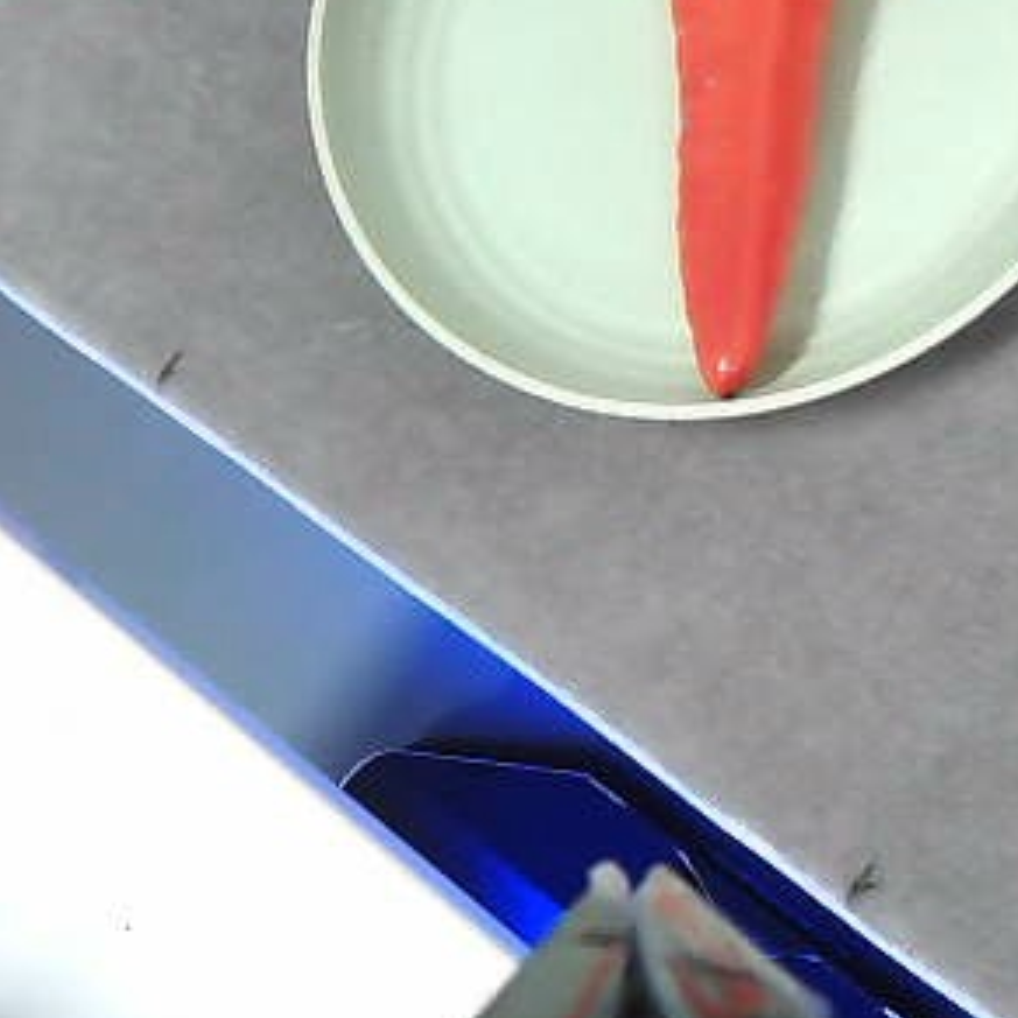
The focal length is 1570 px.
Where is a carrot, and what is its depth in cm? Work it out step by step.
Position in the image: (757, 68)
Edges: (676, 90), (820, 90)
Apparent size = 820 − 676 = 144 px
Actual size ≈ 3.2 cm
Distance = focal length × actual size / apparent size = 1570 × 3.2 / 144 = 34.9 cm
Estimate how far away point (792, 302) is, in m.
0.367
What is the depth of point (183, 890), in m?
0.375
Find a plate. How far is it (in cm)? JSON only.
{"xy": [509, 99], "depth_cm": 39.2}
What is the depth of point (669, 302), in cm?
37.0
